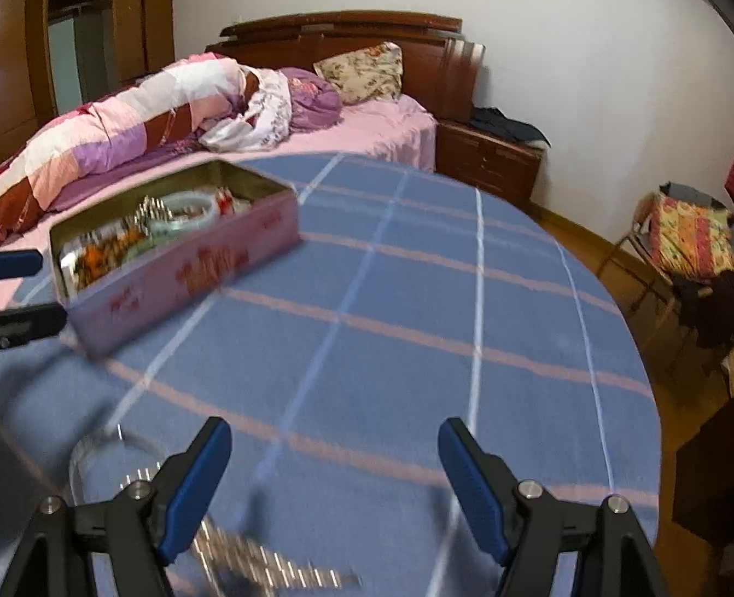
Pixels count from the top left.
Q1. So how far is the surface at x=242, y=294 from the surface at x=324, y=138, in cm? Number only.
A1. 98.4

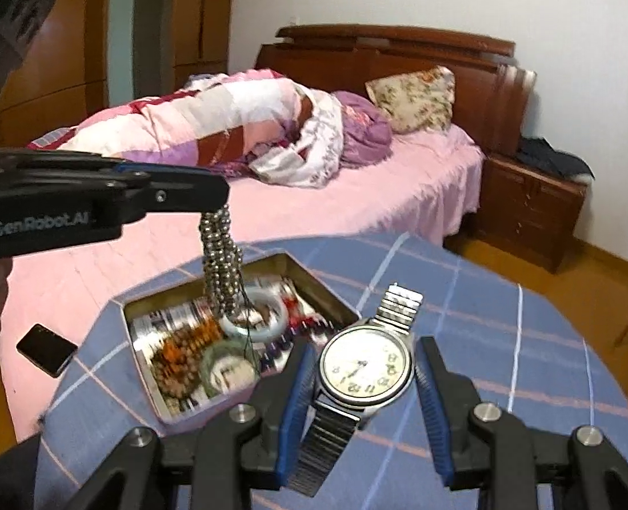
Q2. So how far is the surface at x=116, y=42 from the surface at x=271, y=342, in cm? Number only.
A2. 375.2

